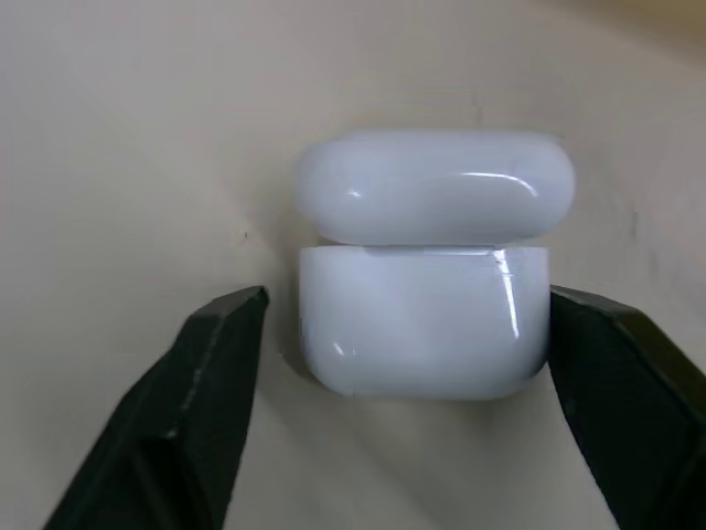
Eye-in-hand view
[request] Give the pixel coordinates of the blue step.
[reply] Blue step not found.
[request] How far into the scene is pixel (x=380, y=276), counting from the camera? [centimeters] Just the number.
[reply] 8.2
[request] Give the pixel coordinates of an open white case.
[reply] (x=425, y=315)
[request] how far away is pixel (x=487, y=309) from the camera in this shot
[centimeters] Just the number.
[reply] 8.1
